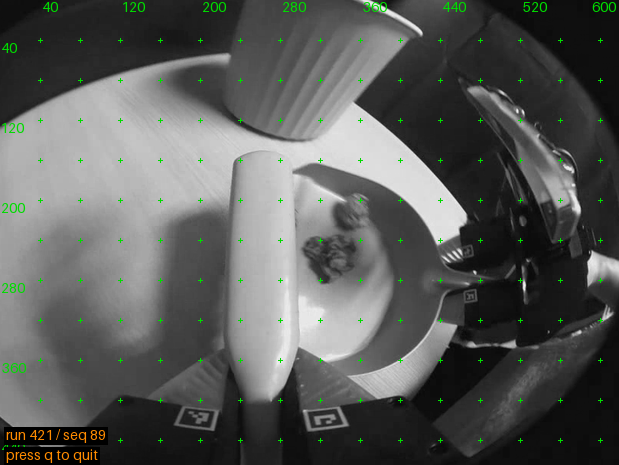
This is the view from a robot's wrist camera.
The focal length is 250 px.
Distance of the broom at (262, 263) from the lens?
Approximately 0.109 m
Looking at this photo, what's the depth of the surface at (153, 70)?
Approximately 0.288 m
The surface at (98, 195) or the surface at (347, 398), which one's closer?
The surface at (347, 398)
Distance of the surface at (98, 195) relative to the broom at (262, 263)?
Approximately 0.216 m
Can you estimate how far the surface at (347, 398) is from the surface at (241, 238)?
Approximately 0.098 m
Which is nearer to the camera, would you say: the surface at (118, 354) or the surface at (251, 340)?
The surface at (251, 340)
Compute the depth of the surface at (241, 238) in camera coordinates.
Approximately 0.112 m
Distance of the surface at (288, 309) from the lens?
Approximately 0.105 m
